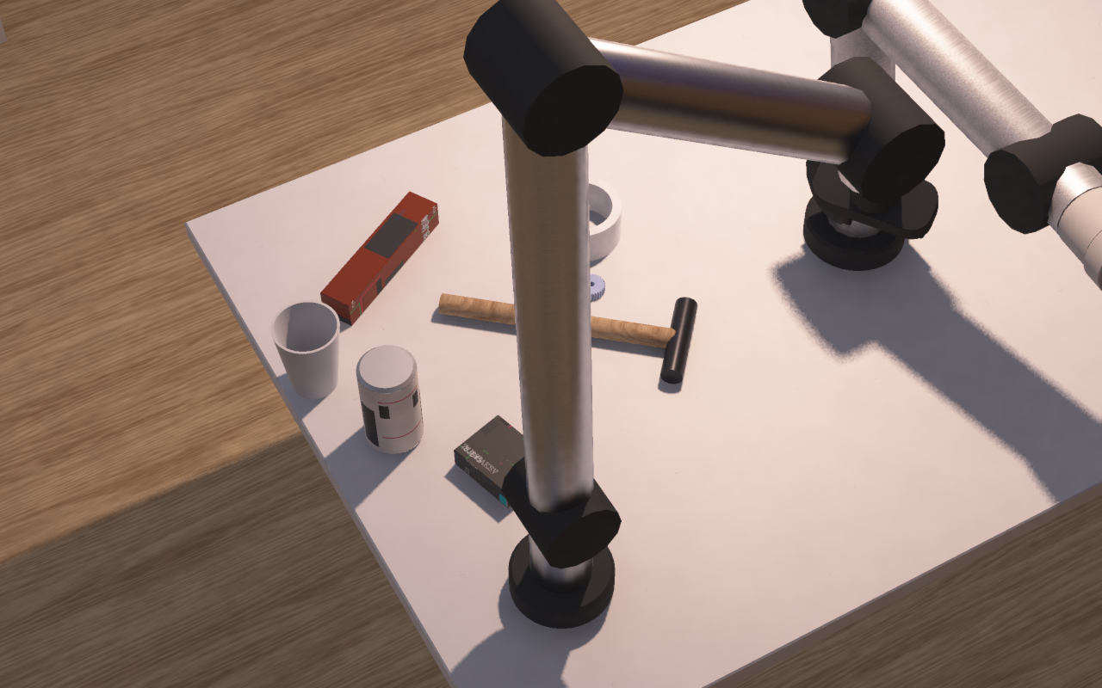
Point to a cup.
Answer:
(308, 347)

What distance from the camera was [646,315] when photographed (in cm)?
221.8

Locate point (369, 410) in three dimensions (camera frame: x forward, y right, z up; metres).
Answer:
(2.038, -0.198, -0.073)

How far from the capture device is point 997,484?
2.063m

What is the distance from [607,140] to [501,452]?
1.717 ft

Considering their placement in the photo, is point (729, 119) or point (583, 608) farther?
point (583, 608)

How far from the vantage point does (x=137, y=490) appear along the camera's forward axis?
2871mm

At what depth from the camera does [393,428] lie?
6.736ft

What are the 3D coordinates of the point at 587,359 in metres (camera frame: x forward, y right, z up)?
(1.656, 0.032, -0.014)

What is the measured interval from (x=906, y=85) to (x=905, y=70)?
464 millimetres

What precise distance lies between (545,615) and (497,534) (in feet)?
0.429

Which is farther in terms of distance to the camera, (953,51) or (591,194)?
(591,194)

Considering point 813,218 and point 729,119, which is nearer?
point 729,119

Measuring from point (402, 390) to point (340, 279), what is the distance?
9.97 inches

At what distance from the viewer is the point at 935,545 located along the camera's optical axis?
6.611 ft

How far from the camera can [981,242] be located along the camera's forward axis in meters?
2.284

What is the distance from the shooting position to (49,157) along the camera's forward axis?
331.3cm

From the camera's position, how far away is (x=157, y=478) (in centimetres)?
288.5
